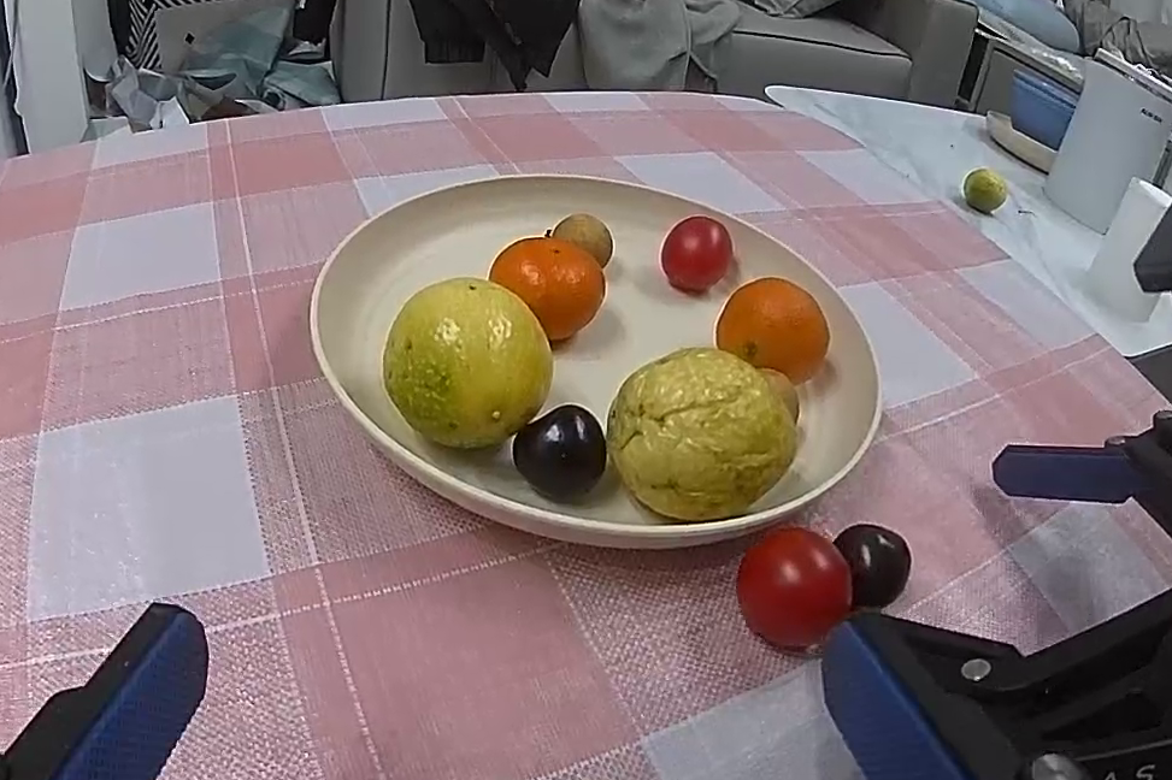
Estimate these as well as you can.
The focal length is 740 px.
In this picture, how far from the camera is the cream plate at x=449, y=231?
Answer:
299 mm.
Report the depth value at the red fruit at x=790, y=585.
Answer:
171 mm.
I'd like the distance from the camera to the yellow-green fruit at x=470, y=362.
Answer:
194 mm.
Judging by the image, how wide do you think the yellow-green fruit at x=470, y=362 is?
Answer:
45 mm.
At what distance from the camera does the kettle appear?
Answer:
650 mm.
